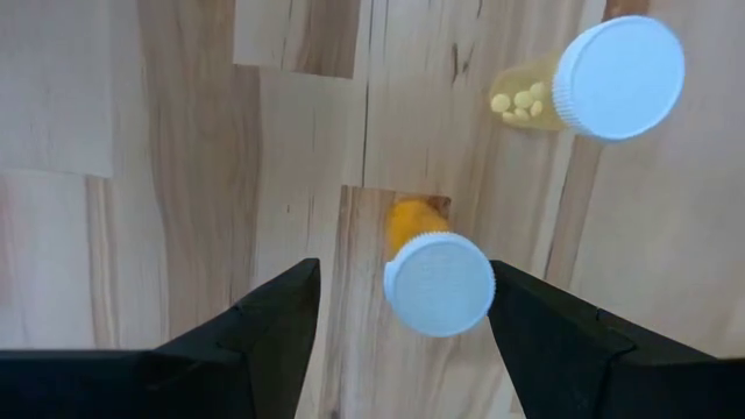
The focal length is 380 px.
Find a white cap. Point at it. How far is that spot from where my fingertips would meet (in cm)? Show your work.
Where the fingertips would meet: pixel (409, 278), depth ~ 11.0 cm
White cap: pixel (438, 277), depth ~ 8.9 cm
Forward = object depth - fingertip depth = 8.9 - 11.0 = -2.1 cm
Right of the fingertips ~ 0.5 cm
Down from the fingertips ~ -0.4 cm
Distance = sqrt(forward**2 + right**2 + down**2) = sqrt((-2.1)**2 + 0.5**2 + (-0.4)**2) = 2.2 cm
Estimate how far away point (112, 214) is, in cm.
14.2
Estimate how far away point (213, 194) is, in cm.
14.2
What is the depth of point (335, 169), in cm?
14.1
